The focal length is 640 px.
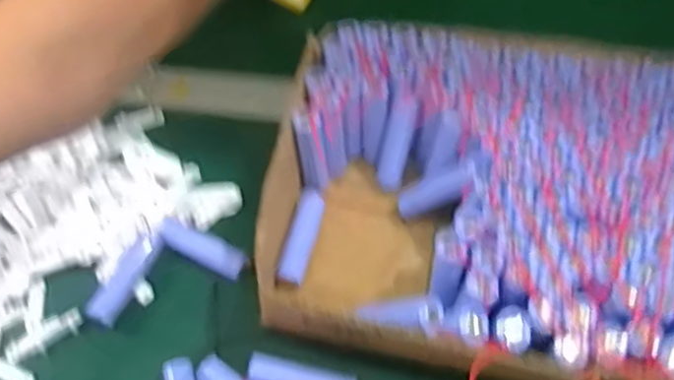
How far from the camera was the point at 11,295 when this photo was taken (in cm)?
42.9

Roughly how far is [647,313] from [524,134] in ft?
0.428

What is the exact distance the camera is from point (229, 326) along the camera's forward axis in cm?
42.7

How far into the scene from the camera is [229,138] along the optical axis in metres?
0.503

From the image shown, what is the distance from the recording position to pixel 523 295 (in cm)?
35.2

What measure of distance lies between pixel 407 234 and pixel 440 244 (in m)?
0.070

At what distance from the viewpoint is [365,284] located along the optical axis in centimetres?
42.0

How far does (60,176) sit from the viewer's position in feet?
1.554

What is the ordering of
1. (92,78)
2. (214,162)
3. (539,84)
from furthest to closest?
(214,162), (539,84), (92,78)

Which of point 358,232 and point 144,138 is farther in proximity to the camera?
point 144,138

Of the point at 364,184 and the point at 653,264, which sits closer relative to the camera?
the point at 653,264

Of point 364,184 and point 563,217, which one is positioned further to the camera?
point 364,184

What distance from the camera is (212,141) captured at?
0.503 m

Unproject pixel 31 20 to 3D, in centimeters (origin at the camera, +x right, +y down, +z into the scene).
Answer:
(-15.0, -8.3, 31.5)

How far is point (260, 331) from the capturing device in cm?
42.5

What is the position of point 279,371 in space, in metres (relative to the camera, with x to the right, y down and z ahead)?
(-0.034, 0.108, 0.383)

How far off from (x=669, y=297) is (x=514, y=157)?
11.8cm

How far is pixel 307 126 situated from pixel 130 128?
162mm

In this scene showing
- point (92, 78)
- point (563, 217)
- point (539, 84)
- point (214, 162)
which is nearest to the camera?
point (92, 78)

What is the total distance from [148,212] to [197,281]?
0.228 feet

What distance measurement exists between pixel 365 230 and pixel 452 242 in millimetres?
84

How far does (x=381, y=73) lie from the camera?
43.6cm

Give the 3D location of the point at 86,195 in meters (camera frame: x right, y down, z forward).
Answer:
(-0.178, 0.004, 0.455)
